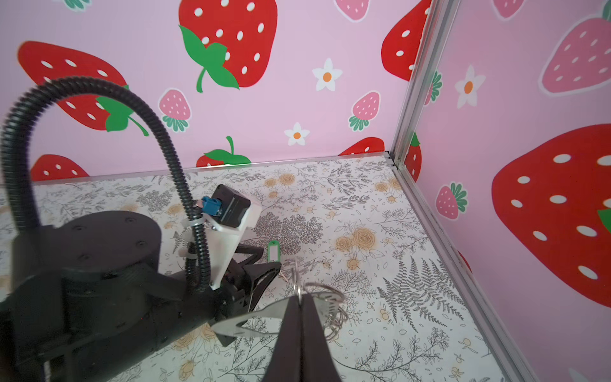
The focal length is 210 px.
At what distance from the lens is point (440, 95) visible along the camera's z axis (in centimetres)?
43.5

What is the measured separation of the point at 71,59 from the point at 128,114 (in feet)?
0.387

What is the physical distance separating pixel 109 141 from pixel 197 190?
0.254 meters

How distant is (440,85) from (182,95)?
546 mm

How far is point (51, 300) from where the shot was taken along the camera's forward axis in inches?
4.77

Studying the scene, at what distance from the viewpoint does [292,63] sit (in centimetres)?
44.6

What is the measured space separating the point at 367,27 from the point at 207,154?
0.461 meters

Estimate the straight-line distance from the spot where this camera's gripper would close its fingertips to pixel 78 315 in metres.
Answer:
0.146

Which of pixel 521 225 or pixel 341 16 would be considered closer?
pixel 521 225

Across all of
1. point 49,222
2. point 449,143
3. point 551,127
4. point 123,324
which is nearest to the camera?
point 123,324

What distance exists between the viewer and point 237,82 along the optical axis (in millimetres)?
461

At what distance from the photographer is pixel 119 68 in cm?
42.9

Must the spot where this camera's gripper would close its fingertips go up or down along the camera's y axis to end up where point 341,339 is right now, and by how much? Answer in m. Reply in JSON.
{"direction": "down", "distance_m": 0.150}

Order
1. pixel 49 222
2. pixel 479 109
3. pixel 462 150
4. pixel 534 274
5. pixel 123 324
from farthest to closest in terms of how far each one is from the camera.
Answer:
1. pixel 49 222
2. pixel 462 150
3. pixel 479 109
4. pixel 534 274
5. pixel 123 324

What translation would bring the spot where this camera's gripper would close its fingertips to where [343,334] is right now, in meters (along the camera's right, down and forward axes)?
(0.060, 0.146, 0.207)

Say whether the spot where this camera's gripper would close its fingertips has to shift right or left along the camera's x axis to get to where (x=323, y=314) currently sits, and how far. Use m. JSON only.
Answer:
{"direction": "right", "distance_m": 0.027}

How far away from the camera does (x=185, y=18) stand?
0.385 metres

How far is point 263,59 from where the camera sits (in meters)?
0.437

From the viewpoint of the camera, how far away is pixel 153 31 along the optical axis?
394mm

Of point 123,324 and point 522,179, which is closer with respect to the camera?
point 123,324

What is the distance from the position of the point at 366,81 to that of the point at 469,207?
0.314 meters

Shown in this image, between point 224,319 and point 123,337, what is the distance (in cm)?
8.4

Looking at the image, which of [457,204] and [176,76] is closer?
[457,204]

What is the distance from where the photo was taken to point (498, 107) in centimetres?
31.3

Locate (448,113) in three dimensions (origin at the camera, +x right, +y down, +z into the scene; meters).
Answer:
(0.285, -0.132, 0.416)

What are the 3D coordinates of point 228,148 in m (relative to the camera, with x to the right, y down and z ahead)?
(-0.194, -0.091, 0.563)

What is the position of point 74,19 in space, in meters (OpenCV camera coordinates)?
(-0.400, -0.274, 0.375)
